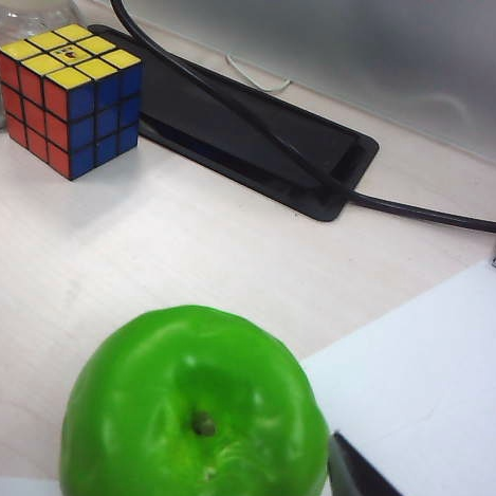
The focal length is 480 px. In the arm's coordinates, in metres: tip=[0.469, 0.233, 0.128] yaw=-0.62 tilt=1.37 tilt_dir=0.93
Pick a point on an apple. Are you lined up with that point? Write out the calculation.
Apple: pixel (197, 423)
Going straight down, the gripper lands at: (133, 488)
Error right in the picture ≈ 0.015 m
Error up in the picture ≈ 0.017 m
Picture right, in the arm's axes = (cos(yaw), sin(yaw)) = (cos(-0.62), sin(-0.62)) = (0.814, -0.581)
Picture up, in the arm's axes = (-sin(yaw), cos(yaw)) = (0.581, 0.814)
Move = error right · picture right + error up · picture up = 0.015 · (0.814, -0.581) + 0.017 · (0.581, 0.814) = (0.022, 0.005) m
Goal = tip + move = (0.469, 0.233) + (0.022, 0.005) = (0.491, 0.238) m
Length of the move = √(0.022² + 0.005²) = 0.023 m
Lined up (within 0.02 m)? 0.023 ≥ 0.02, so no
